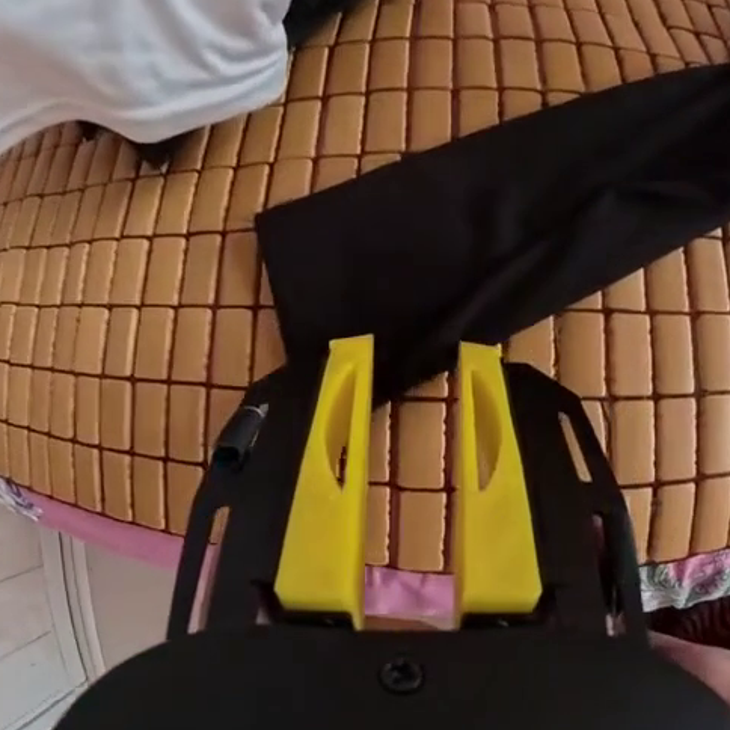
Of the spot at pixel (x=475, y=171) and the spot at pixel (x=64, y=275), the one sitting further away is the spot at pixel (x=64, y=275).
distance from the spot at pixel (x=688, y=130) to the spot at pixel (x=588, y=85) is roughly 0.07 meters
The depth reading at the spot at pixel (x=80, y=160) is 0.29 meters.
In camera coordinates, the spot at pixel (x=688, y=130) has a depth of 0.20 meters.
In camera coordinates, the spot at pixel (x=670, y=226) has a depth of 0.20 meters.
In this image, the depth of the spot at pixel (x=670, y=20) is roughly 0.21 meters.
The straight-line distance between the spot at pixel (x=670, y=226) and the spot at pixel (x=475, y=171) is 0.12 meters.
